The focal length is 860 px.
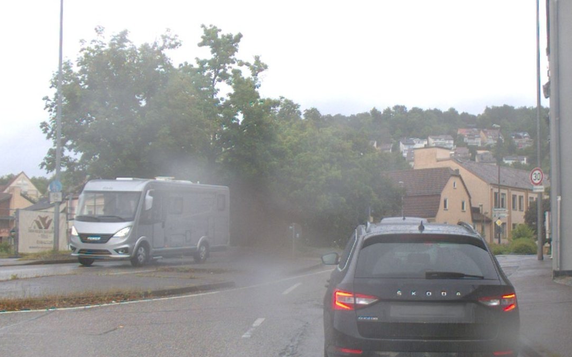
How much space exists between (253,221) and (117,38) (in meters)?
14.4

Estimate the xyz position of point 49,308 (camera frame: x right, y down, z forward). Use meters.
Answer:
(-3.73, 1.97, 13.89)

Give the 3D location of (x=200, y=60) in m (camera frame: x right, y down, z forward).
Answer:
(-4.04, -5.37, 41.93)

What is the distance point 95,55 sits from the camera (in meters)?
32.8

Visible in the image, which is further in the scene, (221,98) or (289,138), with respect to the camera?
(289,138)

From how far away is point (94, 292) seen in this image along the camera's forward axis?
14755 mm

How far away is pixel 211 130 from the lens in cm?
3499

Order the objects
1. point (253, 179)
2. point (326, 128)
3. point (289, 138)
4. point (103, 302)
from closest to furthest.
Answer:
1. point (103, 302)
2. point (253, 179)
3. point (289, 138)
4. point (326, 128)

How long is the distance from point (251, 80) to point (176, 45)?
243 inches

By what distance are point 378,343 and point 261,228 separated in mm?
37478

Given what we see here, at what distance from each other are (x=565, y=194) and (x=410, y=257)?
14537 mm

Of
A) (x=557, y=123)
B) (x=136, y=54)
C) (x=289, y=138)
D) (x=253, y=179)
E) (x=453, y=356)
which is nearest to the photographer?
(x=453, y=356)

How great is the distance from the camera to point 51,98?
108ft

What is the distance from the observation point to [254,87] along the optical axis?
1728 inches

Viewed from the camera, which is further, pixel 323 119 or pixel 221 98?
pixel 323 119

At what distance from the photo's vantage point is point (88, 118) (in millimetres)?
33791

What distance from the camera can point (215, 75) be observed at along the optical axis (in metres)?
43.0

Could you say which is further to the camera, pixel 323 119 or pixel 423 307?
pixel 323 119

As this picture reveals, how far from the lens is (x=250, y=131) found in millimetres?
44394

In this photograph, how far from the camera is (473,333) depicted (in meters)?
6.57

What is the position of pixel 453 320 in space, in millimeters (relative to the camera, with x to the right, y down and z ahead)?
(1321, 1066, 6626)

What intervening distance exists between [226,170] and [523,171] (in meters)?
16.2

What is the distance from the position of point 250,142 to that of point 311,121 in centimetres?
1954
